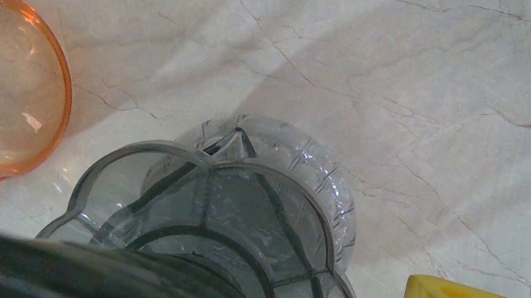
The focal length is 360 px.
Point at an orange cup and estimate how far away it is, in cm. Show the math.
Location: (27, 86)
Endpoints: (36, 11), (36, 166)
Size in the image = 166 − 11 = 155 px
Real size ≈ 8.5 cm
Depth = focal length × real size / size in the image = 360 × 8.5 / 155 = 19.7 cm
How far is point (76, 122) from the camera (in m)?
0.200
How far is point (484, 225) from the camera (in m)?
0.193
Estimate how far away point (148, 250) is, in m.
0.098
